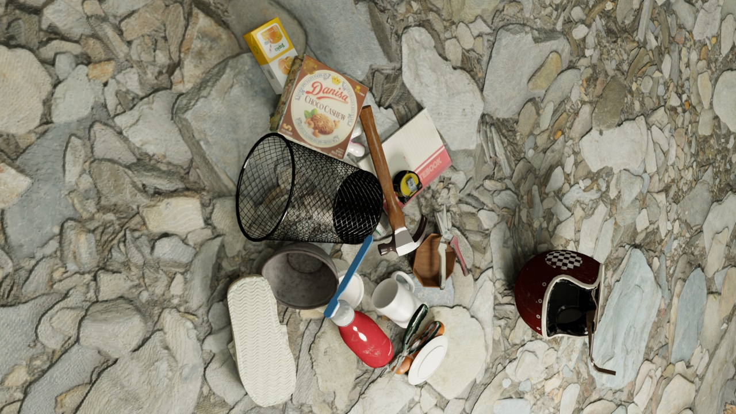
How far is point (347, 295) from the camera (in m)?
1.025
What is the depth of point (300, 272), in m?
0.951
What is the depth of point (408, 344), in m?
1.113
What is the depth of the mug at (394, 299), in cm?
114.9
